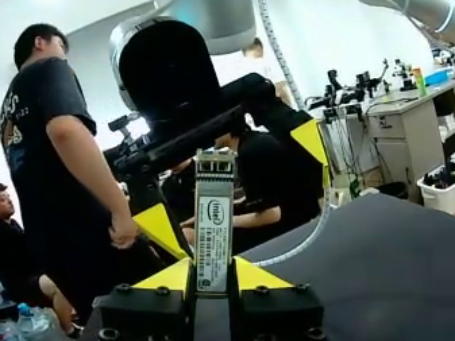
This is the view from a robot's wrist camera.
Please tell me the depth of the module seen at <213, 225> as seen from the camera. 9.9 cm
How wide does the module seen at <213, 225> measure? 1.4 cm
